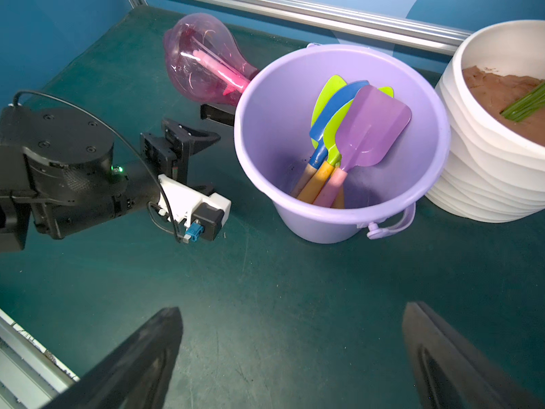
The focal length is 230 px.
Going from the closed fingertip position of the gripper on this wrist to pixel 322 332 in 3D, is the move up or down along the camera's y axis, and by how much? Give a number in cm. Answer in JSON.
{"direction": "down", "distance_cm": 11.3}

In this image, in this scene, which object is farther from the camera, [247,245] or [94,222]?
[247,245]

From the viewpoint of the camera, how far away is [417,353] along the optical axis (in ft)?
0.287

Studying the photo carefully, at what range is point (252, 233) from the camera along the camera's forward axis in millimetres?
378

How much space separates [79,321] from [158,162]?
0.849ft

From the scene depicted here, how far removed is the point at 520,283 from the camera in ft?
0.997

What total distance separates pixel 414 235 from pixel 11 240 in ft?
1.553

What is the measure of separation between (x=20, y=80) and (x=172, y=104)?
348mm

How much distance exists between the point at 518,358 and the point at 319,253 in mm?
263

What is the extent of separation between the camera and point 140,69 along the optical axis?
0.585 m

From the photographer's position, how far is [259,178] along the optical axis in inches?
7.89

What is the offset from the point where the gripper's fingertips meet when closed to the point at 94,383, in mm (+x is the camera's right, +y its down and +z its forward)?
(-55, -5, -33)

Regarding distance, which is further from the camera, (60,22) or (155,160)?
(60,22)

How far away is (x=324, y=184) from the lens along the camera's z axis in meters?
0.316

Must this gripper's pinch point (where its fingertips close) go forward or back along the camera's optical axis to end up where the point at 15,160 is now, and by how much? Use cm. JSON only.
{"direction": "forward", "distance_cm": 9.6}

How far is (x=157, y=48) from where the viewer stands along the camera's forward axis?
61.4cm

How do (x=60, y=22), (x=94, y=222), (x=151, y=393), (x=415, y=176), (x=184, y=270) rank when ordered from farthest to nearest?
(x=60, y=22) → (x=184, y=270) → (x=94, y=222) → (x=415, y=176) → (x=151, y=393)

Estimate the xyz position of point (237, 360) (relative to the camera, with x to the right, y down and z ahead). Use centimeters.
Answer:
(-4.5, 19.1, 31.1)

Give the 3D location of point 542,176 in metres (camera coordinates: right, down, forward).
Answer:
(0.273, -0.026, 0.218)

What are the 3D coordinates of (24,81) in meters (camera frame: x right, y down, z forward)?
(-0.566, -0.262, 0.536)

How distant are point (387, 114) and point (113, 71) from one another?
0.670 metres

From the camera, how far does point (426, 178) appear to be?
19.4cm

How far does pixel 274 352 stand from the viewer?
30.9cm

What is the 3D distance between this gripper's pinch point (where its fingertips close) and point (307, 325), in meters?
0.248

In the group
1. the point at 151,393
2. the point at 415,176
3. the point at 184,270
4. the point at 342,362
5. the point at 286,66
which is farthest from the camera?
the point at 184,270

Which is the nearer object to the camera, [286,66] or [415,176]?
[415,176]

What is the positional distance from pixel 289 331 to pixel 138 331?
10.82 inches
